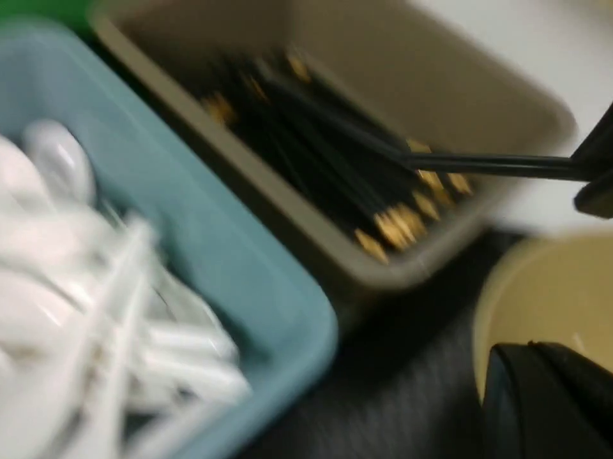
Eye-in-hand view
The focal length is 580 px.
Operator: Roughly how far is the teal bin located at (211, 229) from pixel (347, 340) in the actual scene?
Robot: 0.119 meters
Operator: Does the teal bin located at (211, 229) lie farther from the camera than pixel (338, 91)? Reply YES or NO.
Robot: NO
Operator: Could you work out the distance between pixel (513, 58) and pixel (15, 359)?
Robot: 0.557 meters
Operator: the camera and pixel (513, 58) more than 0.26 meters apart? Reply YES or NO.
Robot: YES
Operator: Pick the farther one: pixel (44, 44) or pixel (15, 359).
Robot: pixel (44, 44)
